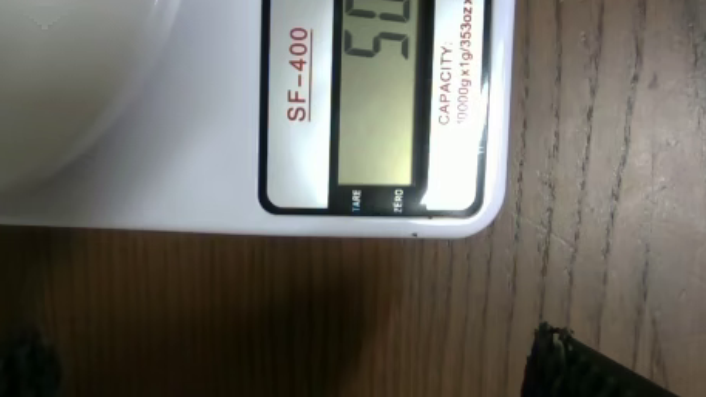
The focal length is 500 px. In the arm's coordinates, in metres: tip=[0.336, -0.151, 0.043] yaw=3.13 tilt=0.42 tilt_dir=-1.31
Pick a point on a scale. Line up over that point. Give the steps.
Scale: at (153, 76)
Going straight down, the gripper lands at: (313, 290)
Error right in the image: about -0.037 m
Error up in the image: about 0.058 m
Image right, in the arm's axes = (cos(yaw), sin(yaw)) = (cos(3.13), sin(3.13)) = (-1.000, 0.012)
Image up, in the arm's axes = (-sin(yaw), cos(yaw)) = (-0.012, -1.000)
Move = error right * image right + error up * image up = -0.037 * (-1.000, 0.012) + 0.058 * (-0.012, -1.000) = (0.036, -0.058) m
Target = tip + move = (0.336, -0.151) + (0.036, -0.058) = (0.372, -0.209) m
Length of the move = sqrt(0.036^2 + (-0.058)^2) = 0.068 m
Lined up before the move (within 0.02 m)? 0.068 >= 0.02, so no
